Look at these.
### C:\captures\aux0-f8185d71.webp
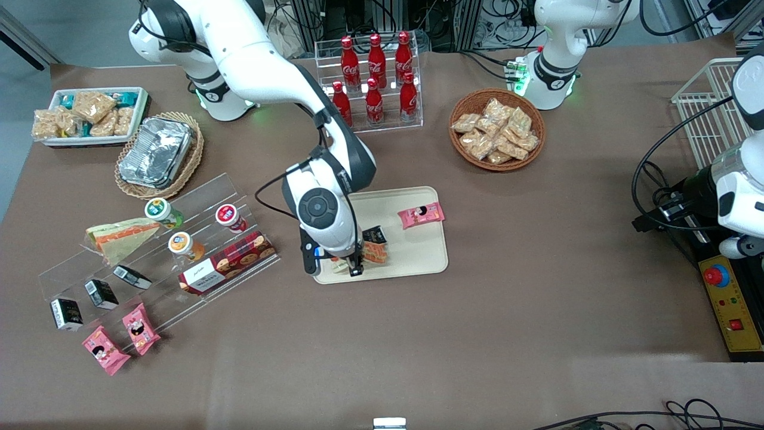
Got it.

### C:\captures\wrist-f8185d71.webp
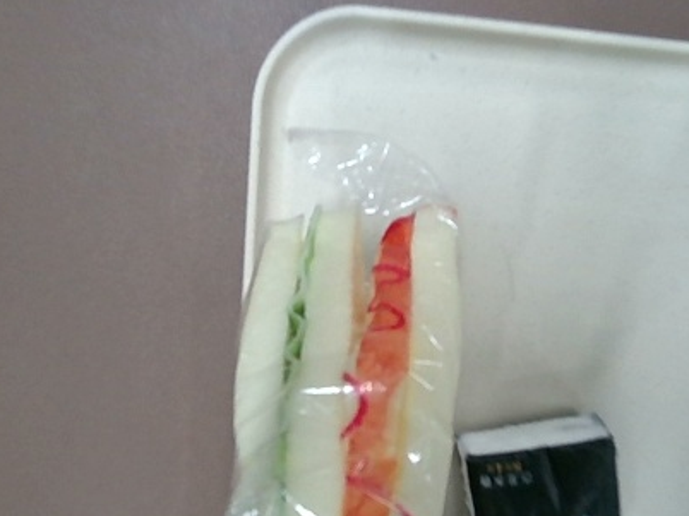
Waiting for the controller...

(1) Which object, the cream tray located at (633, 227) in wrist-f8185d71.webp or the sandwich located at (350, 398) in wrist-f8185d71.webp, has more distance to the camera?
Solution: Looking at the cream tray located at (633, 227) in wrist-f8185d71.webp and the sandwich located at (350, 398) in wrist-f8185d71.webp, the one further back is the cream tray.
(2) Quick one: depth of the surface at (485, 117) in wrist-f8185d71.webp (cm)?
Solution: Seen from the camera, the surface at (485, 117) in wrist-f8185d71.webp lies at a depth of 23.0 cm.
